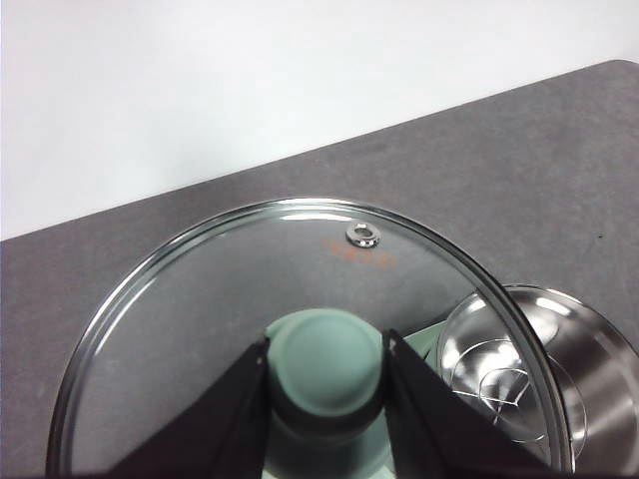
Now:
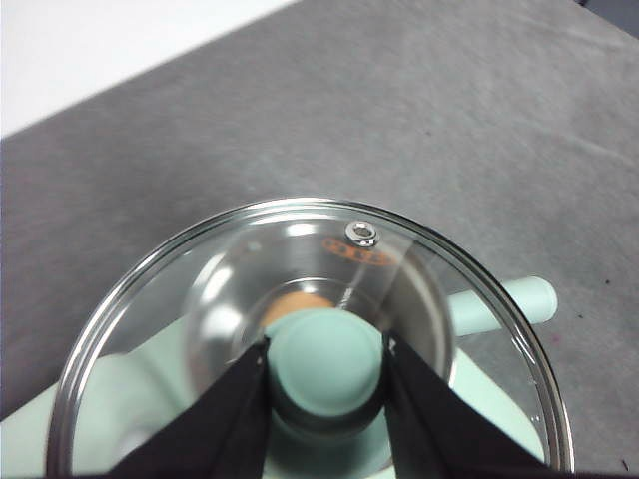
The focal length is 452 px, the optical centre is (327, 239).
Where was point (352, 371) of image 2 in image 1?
moved
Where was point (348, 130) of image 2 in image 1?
[526, 218]
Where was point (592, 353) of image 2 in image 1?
out of view
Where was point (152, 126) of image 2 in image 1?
[361, 182]
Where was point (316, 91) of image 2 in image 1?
[499, 178]
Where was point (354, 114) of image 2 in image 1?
[533, 205]
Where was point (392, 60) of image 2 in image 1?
[570, 164]
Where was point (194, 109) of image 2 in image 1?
[395, 174]
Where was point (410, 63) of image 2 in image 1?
[587, 170]
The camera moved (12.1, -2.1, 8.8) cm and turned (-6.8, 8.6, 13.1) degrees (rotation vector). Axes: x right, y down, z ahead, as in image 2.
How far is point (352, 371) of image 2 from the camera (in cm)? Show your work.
In image 1: it moved, so can't triangulate
Depth by eye ~ 10.4 cm
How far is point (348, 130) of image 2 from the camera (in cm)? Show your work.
In image 1: (526, 218)
Lens distortion: small
Without the rotation = (526, 218) rotated by (6.8, -8.6, -13.1) degrees = (437, 131)
Parallax in x = 437 - 348 = 89 px
Pixels from centre = 437 - 327 = 110 px
Depth = (focal length * move right - pixels from centre * move ahead) / parallax = (452 * 12.1 - 110 * 8.8) / 89 = (5469.2 - 968) / 89 = 4501.2 / 89 = 50.6 cm
